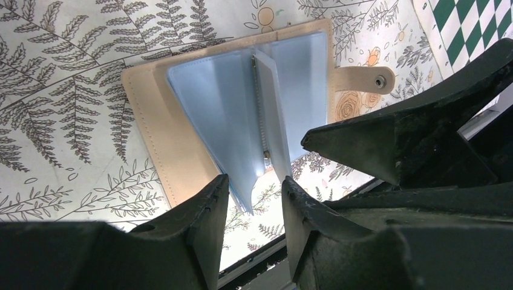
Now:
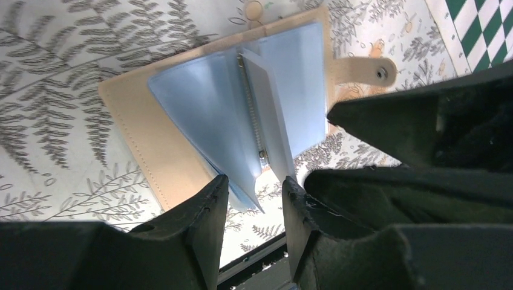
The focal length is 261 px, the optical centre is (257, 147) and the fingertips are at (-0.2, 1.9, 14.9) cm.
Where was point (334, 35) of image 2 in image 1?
[336, 41]
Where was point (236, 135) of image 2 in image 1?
[244, 135]
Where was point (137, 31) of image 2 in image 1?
[161, 32]
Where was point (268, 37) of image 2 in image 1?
[279, 42]
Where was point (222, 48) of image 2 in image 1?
[238, 48]
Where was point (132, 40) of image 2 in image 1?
[156, 40]
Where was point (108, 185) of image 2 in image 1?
[127, 181]
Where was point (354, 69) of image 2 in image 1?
[354, 78]
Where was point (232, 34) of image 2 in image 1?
[247, 36]
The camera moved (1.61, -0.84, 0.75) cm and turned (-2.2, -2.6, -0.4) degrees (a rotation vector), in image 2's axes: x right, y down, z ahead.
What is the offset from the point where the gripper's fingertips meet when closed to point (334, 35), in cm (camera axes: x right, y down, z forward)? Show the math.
In image 1: (336, 41)
Lens distortion: small
With the camera's turn undone = (336, 41) rotated by (2.2, 2.6, 0.4) degrees = (351, 28)
Disparity in x = 351 - 334 = 17 px
Pixels from centre = 351 - 257 = 94 px
Depth = (focal length × move right - pixels from centre × move ahead) / disparity = (261 × 1.61 - 94 × 0.75) / 17 = (420.21 - 70.5) / 17 = 349.71 / 17 = 20.6 cm
Right of the camera ≈ 6.1 cm
Down from the camera ≈ -9.0 cm
From the fingertips = (right, down, depth) - fingertips = (6.1, -9.0, 20.6) - (-0.2, 1.9, 14.9) = (6.3, -10.9, 5.7) cm
Between the fingers? no
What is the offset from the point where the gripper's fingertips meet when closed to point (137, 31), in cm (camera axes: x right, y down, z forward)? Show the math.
In image 1: (161, 32)
Lens distortion: small
With the camera's turn undone = (161, 32) rotated by (2.2, 2.6, 0.4) degrees = (173, 21)
Disparity in x = 173 - 137 = 36 px
Pixels from centre = 173 - 257 = -84 px
Depth = (focal length × move right - pixels from centre × move ahead) / disparity = (261 × 1.61 - (-84) × 0.75) / 36 = (420.21 - (-63)) / 36 = 483.21 / 36 = 13.4 cm
Right of the camera = (x - centre x) × depth / focal length = (137 - 257) × 13.4 / 261 = -6.2 cm
Down from the camera = (y - centre y) × depth / focal length = (31 - 147) × 13.4 / 261 = -6.0 cm
From the fingertips = (right, down, depth) - fingertips = (-6.2, -6.0, 13.4) - (-0.2, 1.9, 14.9) = (-6.0, -7.9, -1.5) cm
Between the fingers? no
